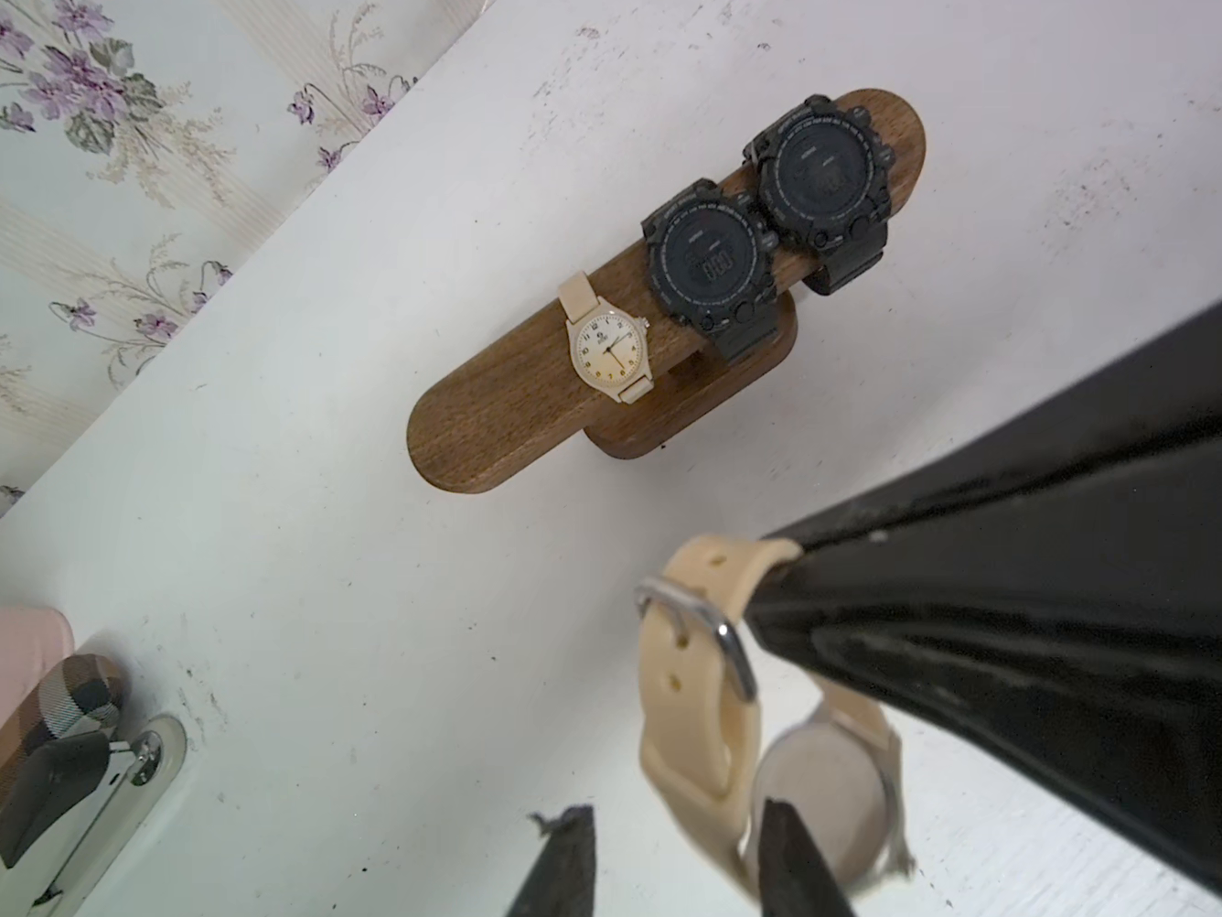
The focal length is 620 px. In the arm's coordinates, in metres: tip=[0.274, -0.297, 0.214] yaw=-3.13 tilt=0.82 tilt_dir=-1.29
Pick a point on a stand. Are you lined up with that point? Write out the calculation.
Stand: pixel (496, 423)
Spot straight below the gripper: (803, 744)
Gap right in the picture ≈ -0.116 m
Gap up in the picture ≈ 0.126 m
Picture right, in the arm's axes = (cos(yaw), sin(yaw)) = (cos(-3.13), sin(-3.13)) = (-1.000, -0.012)
Picture up, in the arm's axes = (-sin(yaw), cos(yaw)) = (0.012, -1.000)
Move = gap right × picture right + gap up × picture up = -0.116 × (-1.000, -0.012) + 0.126 × (0.012, -1.000) = (0.118, -0.125) m
Target = tip + move = (0.274, -0.297) + (0.118, -0.125) = (0.392, -0.422) m
Distance to move = √(0.118² + (-0.125)²) = 0.172 m
Lined up (within 0.02 m)? 0.172 ≥ 0.02, so no
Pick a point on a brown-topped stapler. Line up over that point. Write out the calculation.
Brown-topped stapler: pixel (38, 803)
Spot straight below the gripper: (803, 744)
Gap right in the picture ≈ -0.390 m
Gap up in the picture ≈ -0.027 m
Picture right, in the arm's axes = (cos(yaw), sin(yaw)) = (cos(-3.13), sin(-3.13)) = (-1.000, -0.012)
Picture up, in the arm's axes = (-sin(yaw), cos(yaw)) = (0.012, -1.000)
Move = gap right × picture right + gap up × picture up = -0.390 × (-1.000, -0.012) + (-0.027) × (0.012, -1.000) = (0.390, 0.032) m
Target = tip + move = (0.274, -0.297) + (0.390, 0.032) = (0.664, -0.265) m
Distance to move = √(0.390² + 0.032²) = 0.391 m
Lined up before moving (within 0.02 m)? 0.391 ≥ 0.02, so no
